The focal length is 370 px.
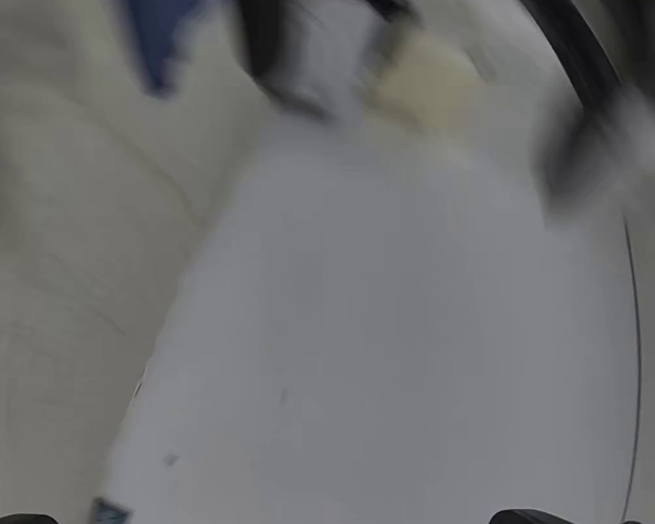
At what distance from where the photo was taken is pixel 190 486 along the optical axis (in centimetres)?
95.1

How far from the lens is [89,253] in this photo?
1.519ft

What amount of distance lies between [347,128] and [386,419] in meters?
1.393

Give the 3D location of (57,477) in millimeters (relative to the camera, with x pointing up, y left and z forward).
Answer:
(-448, 588, 552)

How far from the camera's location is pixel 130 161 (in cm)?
47.8

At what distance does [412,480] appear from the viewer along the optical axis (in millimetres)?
1180

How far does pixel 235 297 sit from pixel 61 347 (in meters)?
0.825

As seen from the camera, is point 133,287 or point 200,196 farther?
point 200,196

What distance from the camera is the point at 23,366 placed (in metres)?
0.365

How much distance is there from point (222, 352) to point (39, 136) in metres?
1.002

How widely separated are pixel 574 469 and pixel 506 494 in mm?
544

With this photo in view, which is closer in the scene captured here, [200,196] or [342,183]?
[200,196]

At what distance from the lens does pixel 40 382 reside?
41.8 cm

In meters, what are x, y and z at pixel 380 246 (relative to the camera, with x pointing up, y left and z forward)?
(0.071, -0.227, 1.584)

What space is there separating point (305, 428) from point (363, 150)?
132.8cm

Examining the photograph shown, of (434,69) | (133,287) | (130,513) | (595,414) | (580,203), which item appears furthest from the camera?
(580,203)

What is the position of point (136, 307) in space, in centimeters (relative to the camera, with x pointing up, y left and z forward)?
(-9.0, 42.5, 74.2)

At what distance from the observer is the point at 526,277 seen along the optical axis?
1.820 m

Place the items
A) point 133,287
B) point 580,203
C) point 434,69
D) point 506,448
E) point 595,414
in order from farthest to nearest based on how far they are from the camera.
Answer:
point 580,203, point 595,414, point 434,69, point 506,448, point 133,287

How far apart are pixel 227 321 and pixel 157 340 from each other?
0.288 meters

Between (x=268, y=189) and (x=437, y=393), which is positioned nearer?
(x=437, y=393)

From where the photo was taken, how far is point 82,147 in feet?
1.178

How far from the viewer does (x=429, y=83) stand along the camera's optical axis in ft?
5.186
